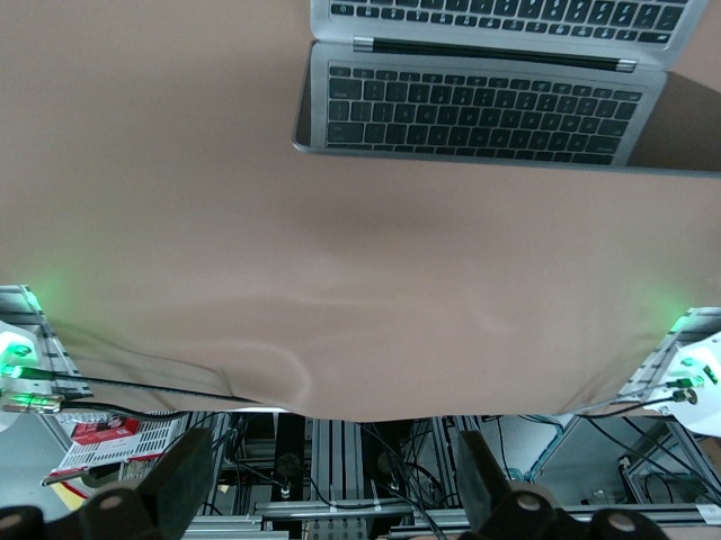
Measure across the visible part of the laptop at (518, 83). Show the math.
Actual size ~ 30.9 cm
Edge pixels: (304, 83), (665, 83)
Size in the image = 665 - 304 = 361 px
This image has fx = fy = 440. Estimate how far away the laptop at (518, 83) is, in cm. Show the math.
Depth = focal length * actual size / size in the image = 440 * 30.9 / 361 = 37.7 cm
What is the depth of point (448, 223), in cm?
46.1
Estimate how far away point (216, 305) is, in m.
0.519
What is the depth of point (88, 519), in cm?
9.9
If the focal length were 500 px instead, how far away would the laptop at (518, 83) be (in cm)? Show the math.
Depth = focal length * actual size / size in the image = 500 * 30.9 / 361 = 42.8 cm
